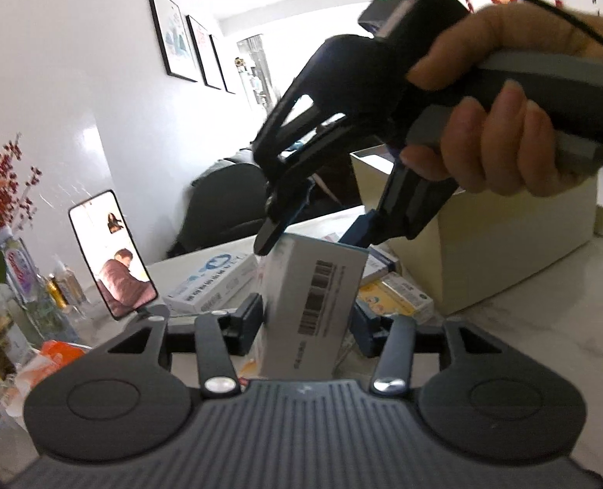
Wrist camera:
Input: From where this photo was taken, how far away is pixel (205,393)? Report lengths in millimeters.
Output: 59 millimeters
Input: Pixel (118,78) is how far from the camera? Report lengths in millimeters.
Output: 830 millimeters
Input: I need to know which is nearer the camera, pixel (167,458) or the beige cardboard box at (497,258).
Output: pixel (167,458)
